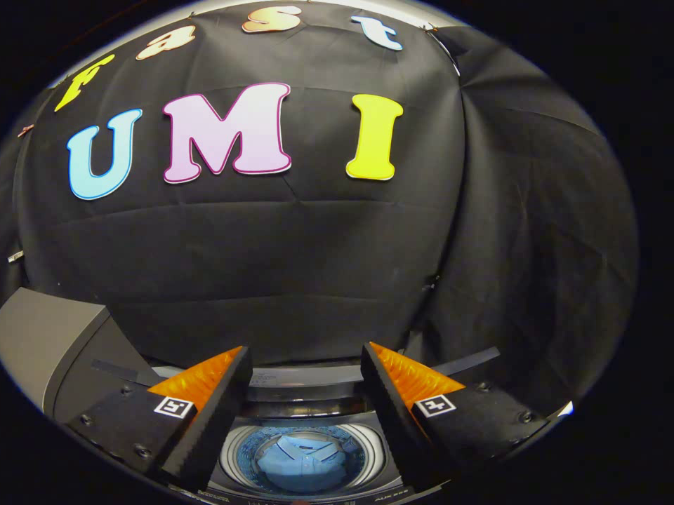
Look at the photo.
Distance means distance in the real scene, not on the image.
[request] how far between the spot at pixel column 144, row 279 and the spot at pixel column 324, row 345
[reply] Straight-line distance, the spot at pixel column 144, row 279 to the spot at pixel column 324, row 345: 766 mm.
[request] Which sits in front relative to the camera, the spot at pixel column 347, row 346 or the spot at pixel column 187, row 203?
[reply] Of the spot at pixel column 347, row 346 and the spot at pixel column 187, row 203, the shallower in depth is the spot at pixel column 187, row 203.
[request] Measure how far the spot at pixel column 194, row 307 and the spot at pixel column 429, row 341 are from each other.
[reply] The segment joining the spot at pixel column 194, row 307 and the spot at pixel column 429, row 341 has a length of 974 mm.
[request] Let me know the depth of the spot at pixel column 429, row 341.
[reply] Along the camera's viewing axis, the spot at pixel column 429, row 341 is 899 mm out.
[request] Could you tell me how far apart the spot at pixel column 187, row 203 and the spot at pixel column 347, row 346 really are?
[reply] The real-world distance between the spot at pixel column 187, row 203 and the spot at pixel column 347, row 346 is approximately 891 mm.
[request] Give the depth of the spot at pixel column 194, row 307 relative to the camera.
[reply] The spot at pixel column 194, row 307 lies at roughly 670 mm from the camera.
[request] From where the camera stands, is the spot at pixel column 324, row 345 or the spot at pixel column 144, row 279 closer?
[reply] Of the spot at pixel column 324, row 345 and the spot at pixel column 144, row 279, the camera is closer to the spot at pixel column 144, row 279.
